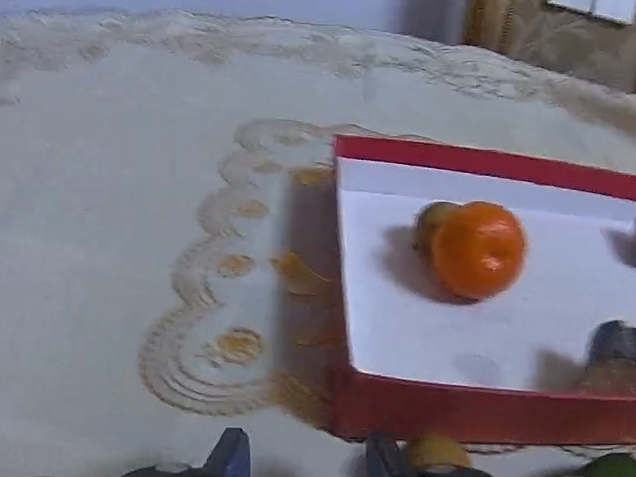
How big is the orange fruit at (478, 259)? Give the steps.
Actual span ≈ 4.6 cm
Edges: (478, 202), (478, 299)
Apparent span = 299 - 202 = 97 px
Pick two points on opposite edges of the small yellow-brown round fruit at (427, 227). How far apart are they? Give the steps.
Actual span ≈ 2.8 cm
Edges: (415, 248), (443, 201)
Apparent span = sqrt((443 - 415)^2 + (248 - 201)^2) = 55 px
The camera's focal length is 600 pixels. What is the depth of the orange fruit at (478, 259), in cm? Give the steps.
Depth = focal length * actual span / apparent span = 600 * 4.6 / 97 = 28.5 cm
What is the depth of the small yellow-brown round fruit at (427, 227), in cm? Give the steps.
Depth = focal length * actual span / apparent span = 600 * 2.8 / 55 = 30.5 cm
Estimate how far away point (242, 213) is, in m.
0.33
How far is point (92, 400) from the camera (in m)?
0.22
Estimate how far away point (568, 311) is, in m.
0.29
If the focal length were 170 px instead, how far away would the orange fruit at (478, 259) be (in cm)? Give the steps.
Depth = focal length * actual span / apparent span = 170 * 4.6 / 97 = 8.1 cm
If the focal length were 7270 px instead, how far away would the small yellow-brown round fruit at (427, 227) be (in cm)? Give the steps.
Depth = focal length * actual span / apparent span = 7270 * 2.8 / 55 = 370.1 cm
